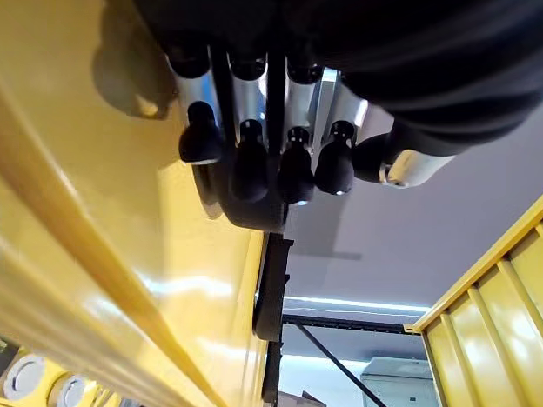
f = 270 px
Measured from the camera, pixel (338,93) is 95 millimetres away.
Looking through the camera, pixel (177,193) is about 135 millimetres away.
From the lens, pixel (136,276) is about 106 millimetres away.
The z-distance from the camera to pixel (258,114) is 92 millimetres.
